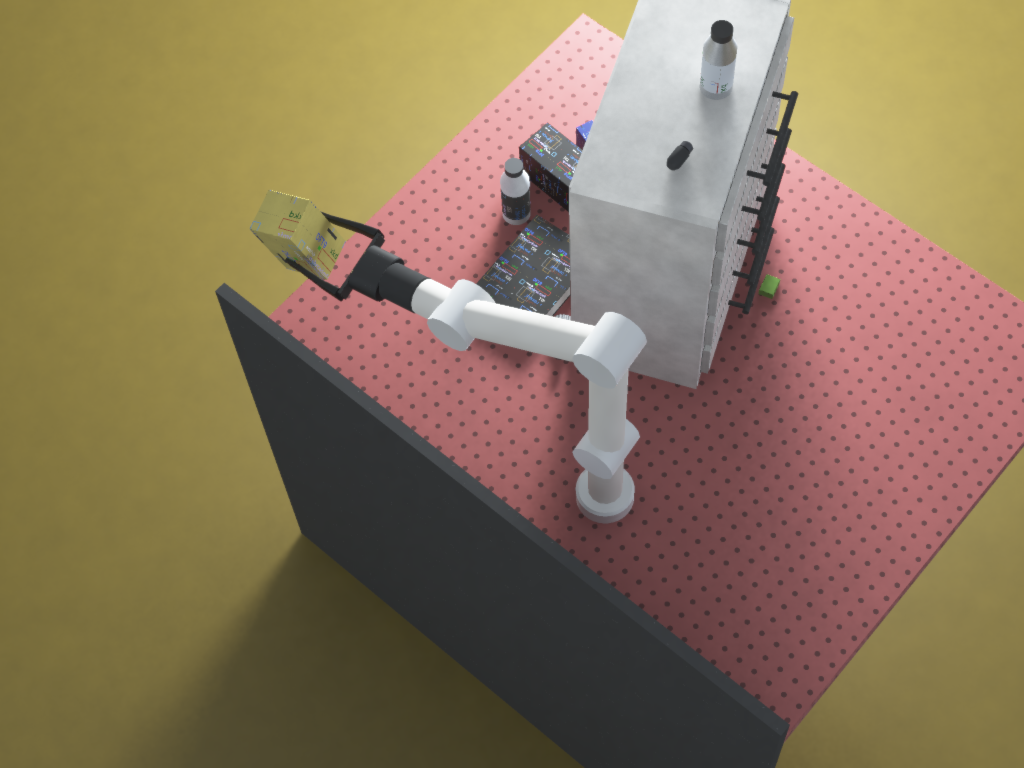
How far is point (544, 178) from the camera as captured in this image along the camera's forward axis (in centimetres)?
299.4

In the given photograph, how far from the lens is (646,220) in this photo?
2.475 metres

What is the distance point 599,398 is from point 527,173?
2.338 feet

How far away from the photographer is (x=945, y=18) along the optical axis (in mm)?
4157

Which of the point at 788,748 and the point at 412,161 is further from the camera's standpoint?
the point at 412,161

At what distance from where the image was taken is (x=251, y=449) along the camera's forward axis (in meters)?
3.720

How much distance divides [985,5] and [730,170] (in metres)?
1.948

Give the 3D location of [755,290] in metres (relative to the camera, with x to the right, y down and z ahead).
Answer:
(0.383, -0.147, 2.871)

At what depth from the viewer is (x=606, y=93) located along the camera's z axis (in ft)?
8.359

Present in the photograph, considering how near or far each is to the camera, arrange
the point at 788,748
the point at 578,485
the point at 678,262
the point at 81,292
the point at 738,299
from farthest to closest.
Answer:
1. the point at 81,292
2. the point at 788,748
3. the point at 738,299
4. the point at 578,485
5. the point at 678,262

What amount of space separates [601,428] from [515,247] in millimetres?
538

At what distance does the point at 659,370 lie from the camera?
2842 millimetres

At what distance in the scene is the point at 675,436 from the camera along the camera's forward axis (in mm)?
2821

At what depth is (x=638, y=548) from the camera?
273.8 centimetres

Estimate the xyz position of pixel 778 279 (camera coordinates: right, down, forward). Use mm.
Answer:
(427, -167, 2925)

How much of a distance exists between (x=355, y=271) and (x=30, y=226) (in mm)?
1630

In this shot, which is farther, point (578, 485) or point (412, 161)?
point (412, 161)

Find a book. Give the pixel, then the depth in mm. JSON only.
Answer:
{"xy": [532, 270], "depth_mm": 2930}

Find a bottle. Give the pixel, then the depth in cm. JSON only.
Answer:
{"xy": [515, 192], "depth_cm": 292.0}
